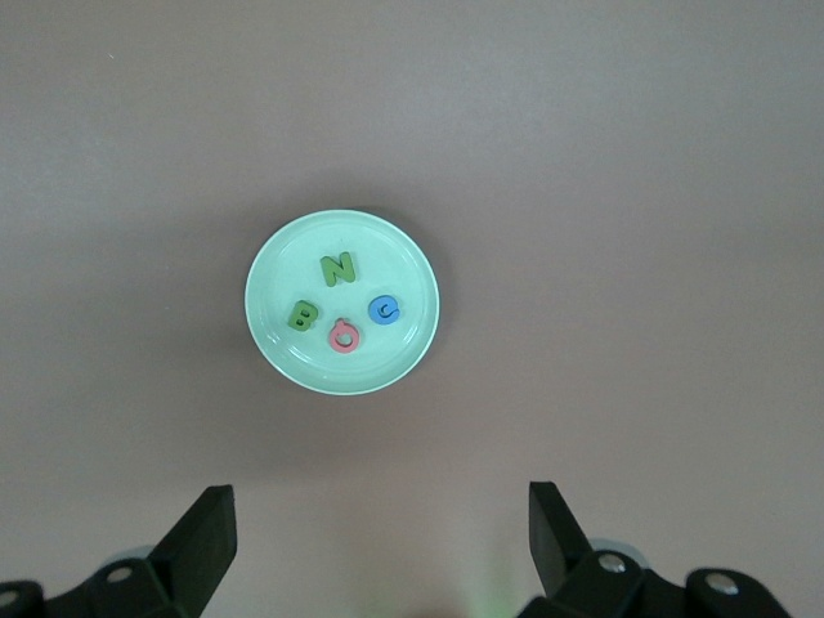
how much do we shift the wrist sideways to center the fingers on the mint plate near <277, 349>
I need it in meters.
0.132 meters to the left
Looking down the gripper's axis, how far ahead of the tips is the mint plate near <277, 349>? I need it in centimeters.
36.7 centimeters
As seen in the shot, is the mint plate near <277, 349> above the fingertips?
yes
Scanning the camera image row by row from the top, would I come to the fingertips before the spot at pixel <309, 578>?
yes
